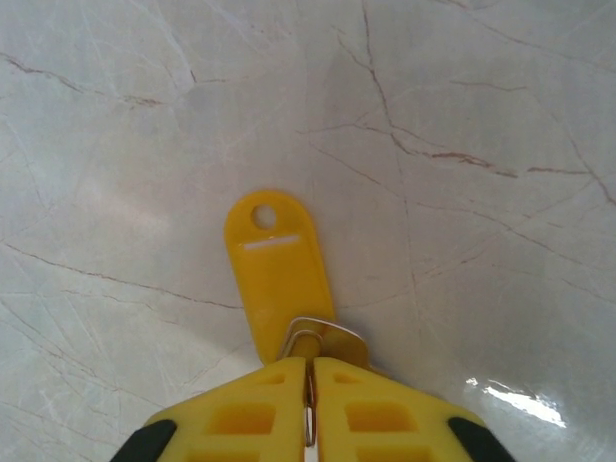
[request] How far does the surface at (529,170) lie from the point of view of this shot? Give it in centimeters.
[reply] 7.4 centimeters from the camera.
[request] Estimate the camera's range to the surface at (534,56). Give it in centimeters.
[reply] The camera is 6.9 centimeters from the surface at (534,56).
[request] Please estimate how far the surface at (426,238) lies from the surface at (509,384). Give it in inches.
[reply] About 1.5 inches.
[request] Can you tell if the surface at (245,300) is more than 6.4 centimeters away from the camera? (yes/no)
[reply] yes
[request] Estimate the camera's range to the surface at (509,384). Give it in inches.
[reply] Somewhere near 3.4 inches.
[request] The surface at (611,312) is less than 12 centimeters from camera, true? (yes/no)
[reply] yes
